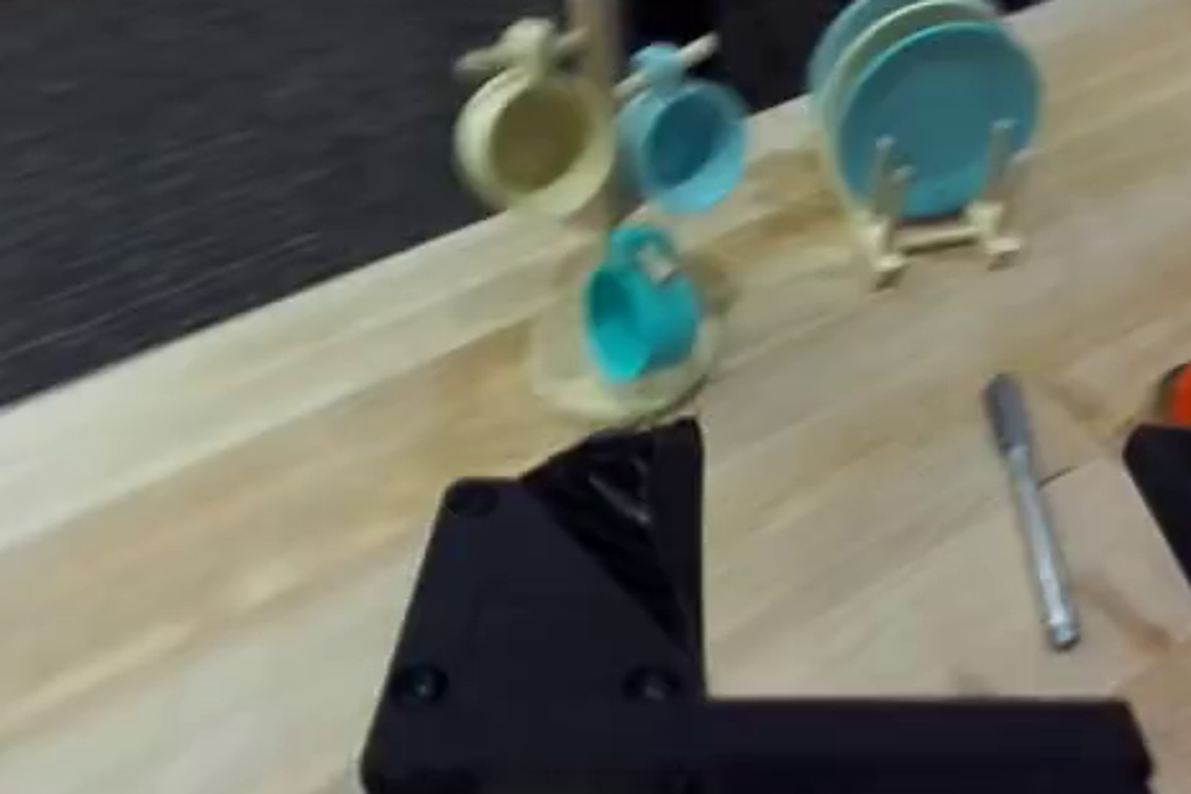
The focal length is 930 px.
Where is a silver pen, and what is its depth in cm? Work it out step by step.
Pixel: (1030, 513)
Edge pixels: (997, 375), (1066, 648)
Span in pixels = sqrt((1066 - 997)^2 + (648 - 375)^2) = 282 px
True span ≈ 13.9 cm
Depth = focal length * true span / span in pixels = 930 * 13.9 / 282 = 45.8 cm
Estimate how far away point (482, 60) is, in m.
0.35
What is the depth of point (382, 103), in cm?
209.4
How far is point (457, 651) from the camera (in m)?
0.12
